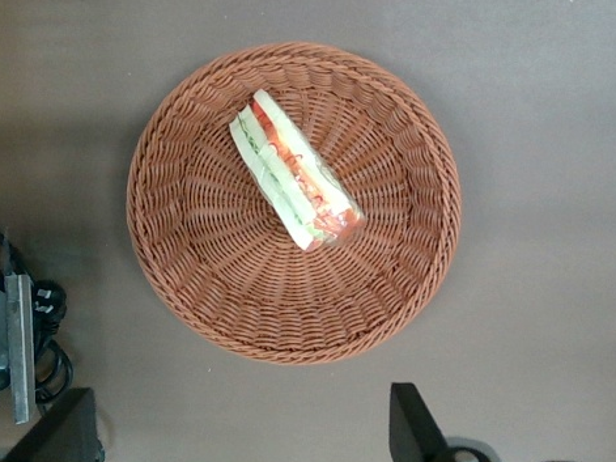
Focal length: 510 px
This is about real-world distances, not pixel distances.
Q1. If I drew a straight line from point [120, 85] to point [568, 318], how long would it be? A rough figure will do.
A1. 0.50 m

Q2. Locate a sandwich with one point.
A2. [292, 170]

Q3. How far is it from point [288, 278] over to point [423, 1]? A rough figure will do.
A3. 0.29 m

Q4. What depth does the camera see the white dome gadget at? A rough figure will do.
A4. I can't tell, because I don't see any white dome gadget.

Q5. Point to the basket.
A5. [205, 284]

